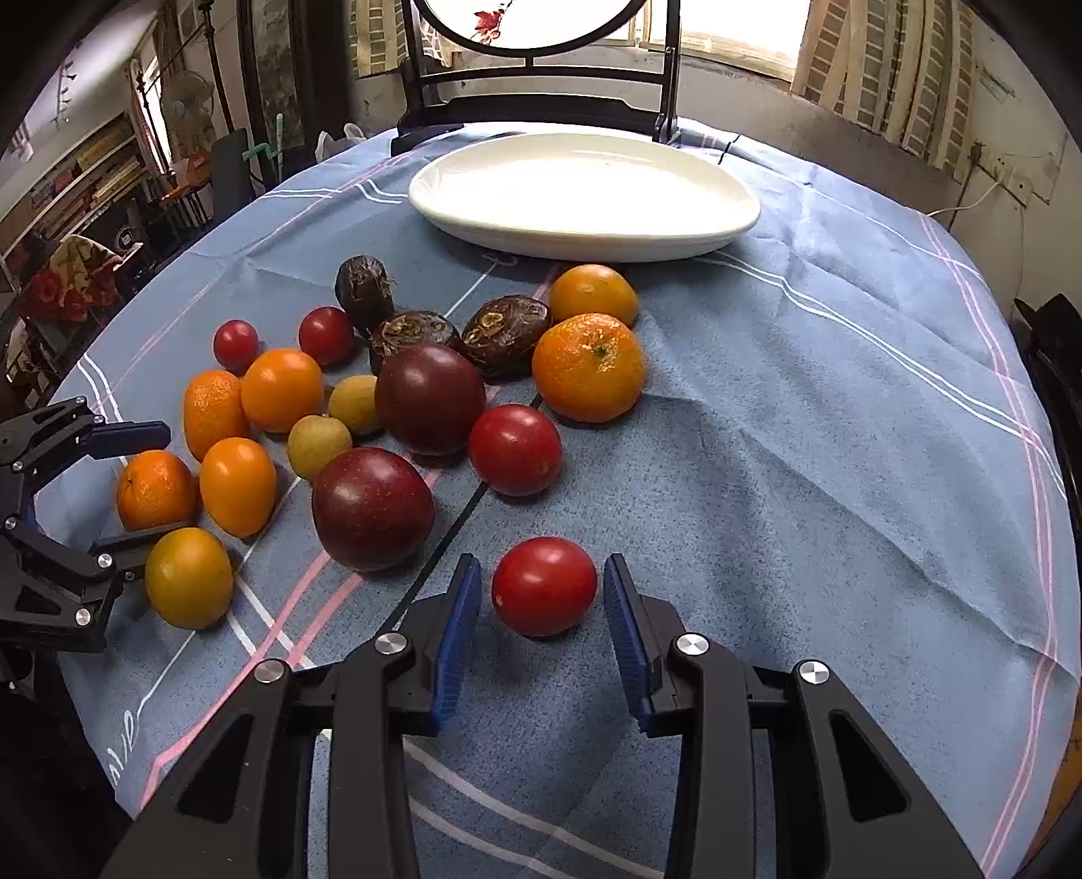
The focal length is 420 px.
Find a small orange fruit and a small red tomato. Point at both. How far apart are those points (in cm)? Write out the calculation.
Small orange fruit: pixel (587, 361), depth ≈ 14.3 cm
Small red tomato: pixel (546, 581), depth ≈ 10.4 cm
Offset in the image plane ≈ 6.7 cm
Depth offset = 14.3 - 10.4 = 3.9 cm
Distance = √(offset in the image plane² + depth offset²) = √(6.7² + 3.9²) = 7.8 cm
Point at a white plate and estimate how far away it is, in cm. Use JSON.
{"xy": [576, 197], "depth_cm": 27.4}
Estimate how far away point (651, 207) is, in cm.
26.4
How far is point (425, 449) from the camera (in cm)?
14.3
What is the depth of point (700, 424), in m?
0.144
